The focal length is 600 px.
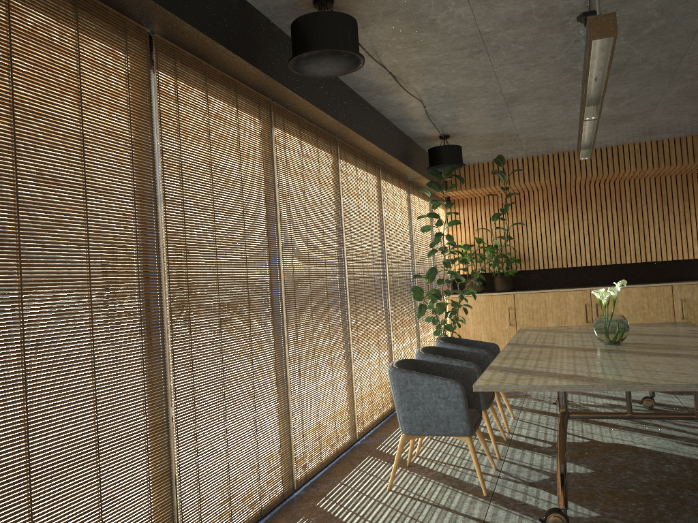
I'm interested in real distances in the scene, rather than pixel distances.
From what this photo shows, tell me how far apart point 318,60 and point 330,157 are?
201 centimetres

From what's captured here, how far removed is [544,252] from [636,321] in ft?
6.40

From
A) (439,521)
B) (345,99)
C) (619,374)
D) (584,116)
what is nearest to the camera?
(619,374)

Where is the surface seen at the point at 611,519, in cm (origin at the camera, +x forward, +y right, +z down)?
(380, 165, 163)

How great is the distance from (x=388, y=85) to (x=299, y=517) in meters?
3.94

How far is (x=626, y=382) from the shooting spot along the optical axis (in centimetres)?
343

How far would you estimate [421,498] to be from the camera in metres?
4.40

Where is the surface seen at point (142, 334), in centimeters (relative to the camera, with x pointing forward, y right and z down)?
(312, -107, 37)

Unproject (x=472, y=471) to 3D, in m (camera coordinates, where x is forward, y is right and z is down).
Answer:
(4.92, 1.00, 1.71)

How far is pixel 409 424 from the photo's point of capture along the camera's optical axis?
180 inches

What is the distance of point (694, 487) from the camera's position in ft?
14.0

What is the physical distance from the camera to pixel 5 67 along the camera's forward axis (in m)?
2.47

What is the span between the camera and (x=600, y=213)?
10.6 metres

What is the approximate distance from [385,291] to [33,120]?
5.15 meters

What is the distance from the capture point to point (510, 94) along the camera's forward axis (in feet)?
21.2

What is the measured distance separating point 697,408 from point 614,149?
6.54 meters

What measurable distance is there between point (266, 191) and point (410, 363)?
6.11 ft

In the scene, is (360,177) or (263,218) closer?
(263,218)

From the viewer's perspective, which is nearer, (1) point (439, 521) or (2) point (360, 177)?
(1) point (439, 521)

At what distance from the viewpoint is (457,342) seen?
6796 mm

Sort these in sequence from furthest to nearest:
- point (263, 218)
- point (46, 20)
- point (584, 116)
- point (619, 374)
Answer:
point (584, 116)
point (263, 218)
point (619, 374)
point (46, 20)

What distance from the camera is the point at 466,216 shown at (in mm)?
11404

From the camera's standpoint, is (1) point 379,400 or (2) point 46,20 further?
(1) point 379,400
